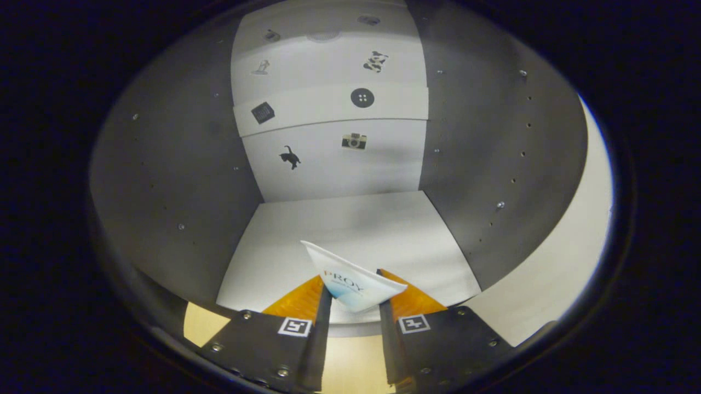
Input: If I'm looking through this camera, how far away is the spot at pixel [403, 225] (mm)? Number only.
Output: 273
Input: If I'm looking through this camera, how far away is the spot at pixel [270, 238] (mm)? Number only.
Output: 258
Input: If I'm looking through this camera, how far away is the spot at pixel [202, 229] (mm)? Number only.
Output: 168
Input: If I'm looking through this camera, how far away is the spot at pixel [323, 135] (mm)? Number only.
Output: 295
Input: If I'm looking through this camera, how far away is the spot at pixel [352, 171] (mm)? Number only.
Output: 340
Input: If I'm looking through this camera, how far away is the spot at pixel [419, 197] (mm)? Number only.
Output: 333
